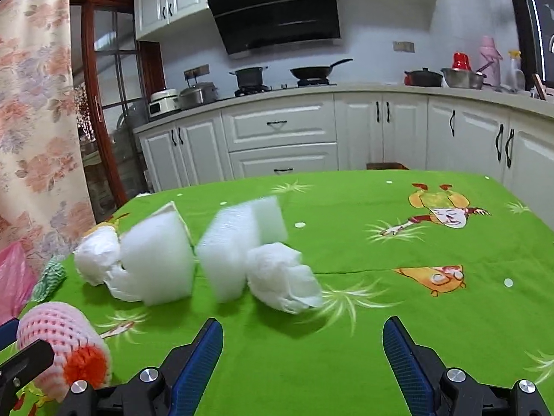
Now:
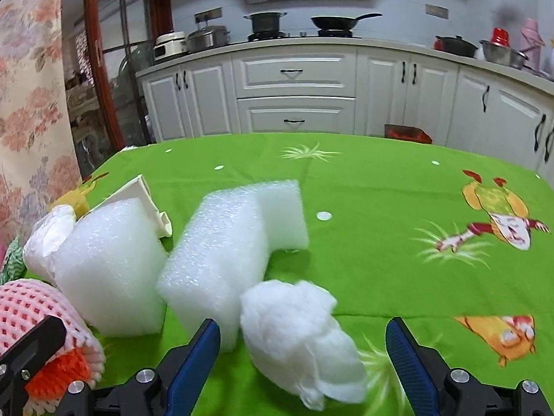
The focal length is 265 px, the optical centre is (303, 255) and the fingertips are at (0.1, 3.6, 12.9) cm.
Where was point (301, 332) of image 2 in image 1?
[277, 260]
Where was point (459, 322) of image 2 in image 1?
[394, 271]
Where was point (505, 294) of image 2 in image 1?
[438, 254]
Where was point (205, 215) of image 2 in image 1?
[219, 219]
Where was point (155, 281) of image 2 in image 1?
[189, 260]
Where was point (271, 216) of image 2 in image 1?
[263, 220]
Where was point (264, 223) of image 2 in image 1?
[257, 223]
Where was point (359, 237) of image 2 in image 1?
[324, 233]
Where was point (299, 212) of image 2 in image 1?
[280, 218]
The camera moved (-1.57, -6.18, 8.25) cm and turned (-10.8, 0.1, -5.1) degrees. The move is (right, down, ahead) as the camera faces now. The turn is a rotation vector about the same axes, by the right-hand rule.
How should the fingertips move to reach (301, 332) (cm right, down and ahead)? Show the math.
Same point in image 1: (277, 260)
Lens distortion: small
Without the rotation = (277, 260) rotated by (10.8, -0.1, 5.1) degrees = (278, 207)
Parallax in y = 207 − 332 = -125 px
Pixels from centre = 207 − 255 = -48 px
Depth = (focal length × move down − pixels from centre × move ahead) ÷ parallax = (265 × (-6.18) − (-48) × 8.25) ÷ (-125) = (-1637.7 − (-396)) ÷ (-125) = -1241.7 ÷ (-125) = 9.9 cm
Right of the camera = (x − centre x) × depth ÷ focal length = (301 − 303) × 9.9 ÷ 265 = -0.1 cm
Down from the camera = (y − centre y) × depth ÷ focal length = (332 − 255) × 9.9 ÷ 265 = 2.9 cm
Offset = (right, down, depth) − fingertips = (-0.1, 2.9, 9.9) − (0.1, 3.6, 12.9) = (-0.2, -0.7, -3.0) cm
Would the fingertips close on that exact spot? maybe
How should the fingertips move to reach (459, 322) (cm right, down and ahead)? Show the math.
Same point in image 1: (394, 271)
Lens distortion: too large to triangulate
Depth ≈ 14.0 cm
Right of the camera ≈ 9.6 cm
Down from the camera ≈ 4.1 cm
Offset = (right, down, depth) − fingertips = (9.6, 4.1, 14.0) − (0.1, 3.6, 12.9) = (9.5, 0.5, 1.1) cm
Would the fingertips close on that exact spot? no
